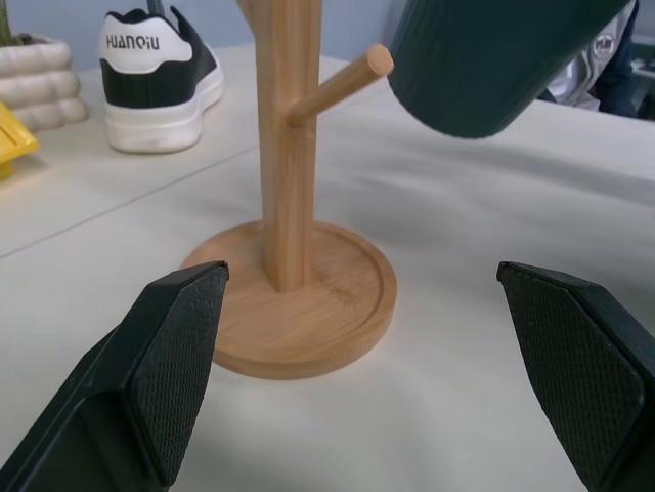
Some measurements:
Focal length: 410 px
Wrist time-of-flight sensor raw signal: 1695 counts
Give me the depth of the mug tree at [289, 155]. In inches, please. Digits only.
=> 7.2
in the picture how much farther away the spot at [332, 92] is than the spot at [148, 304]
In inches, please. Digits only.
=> 2.6
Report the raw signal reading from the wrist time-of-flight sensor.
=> The wrist time-of-flight sensor's raw signal reads 1695 counts.
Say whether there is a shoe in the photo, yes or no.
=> Yes, there is a shoe in the photo.
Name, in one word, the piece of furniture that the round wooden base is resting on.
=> Table
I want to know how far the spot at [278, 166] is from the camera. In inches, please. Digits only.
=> 7.3
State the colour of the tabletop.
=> White
